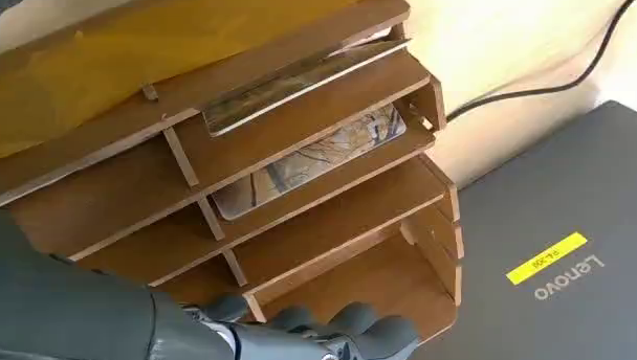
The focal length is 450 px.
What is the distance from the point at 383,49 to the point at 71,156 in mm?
125

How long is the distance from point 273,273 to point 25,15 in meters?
0.14

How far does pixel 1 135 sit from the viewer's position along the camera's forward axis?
0.14 m

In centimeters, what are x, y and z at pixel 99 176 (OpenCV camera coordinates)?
(-8.3, -0.1, 16.6)

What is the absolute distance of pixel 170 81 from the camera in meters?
0.16

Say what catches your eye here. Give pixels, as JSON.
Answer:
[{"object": "cards", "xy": [308, 155]}]

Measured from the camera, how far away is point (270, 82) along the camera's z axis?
168 mm

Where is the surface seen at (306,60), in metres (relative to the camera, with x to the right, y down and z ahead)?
(-0.005, -0.044, 0.170)

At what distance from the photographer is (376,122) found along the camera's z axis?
201 mm

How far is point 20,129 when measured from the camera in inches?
5.70

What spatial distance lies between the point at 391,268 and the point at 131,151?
0.567 feet

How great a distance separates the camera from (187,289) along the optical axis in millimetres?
193

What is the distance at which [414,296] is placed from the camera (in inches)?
10.61

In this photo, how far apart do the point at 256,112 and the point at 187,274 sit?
83mm

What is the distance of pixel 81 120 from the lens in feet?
0.49
